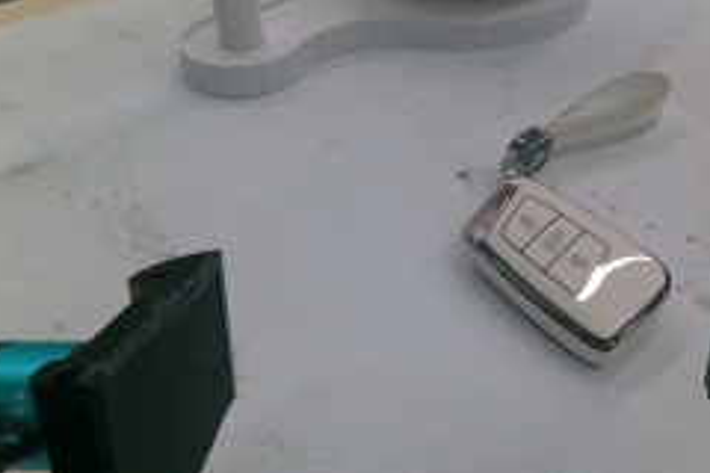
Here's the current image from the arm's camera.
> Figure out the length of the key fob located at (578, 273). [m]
0.063 metres
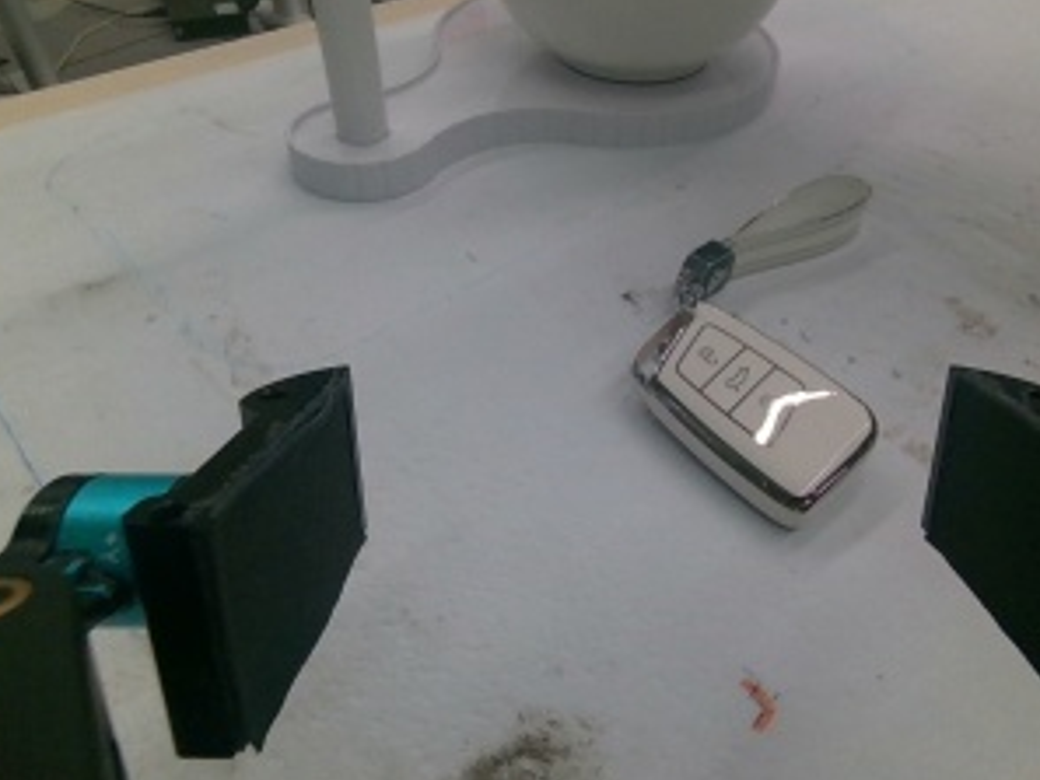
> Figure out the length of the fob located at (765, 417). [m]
0.063 metres
